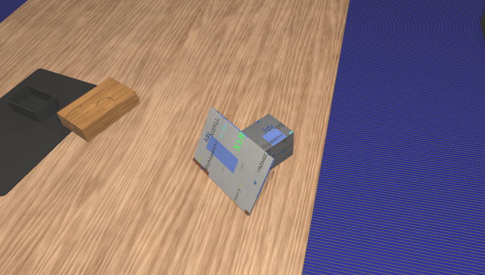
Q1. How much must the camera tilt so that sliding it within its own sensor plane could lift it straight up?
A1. 46 deg.

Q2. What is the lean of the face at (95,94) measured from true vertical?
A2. 90 deg.

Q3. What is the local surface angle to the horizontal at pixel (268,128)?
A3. 0 deg.

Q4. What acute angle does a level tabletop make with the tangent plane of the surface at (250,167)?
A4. 60 deg.

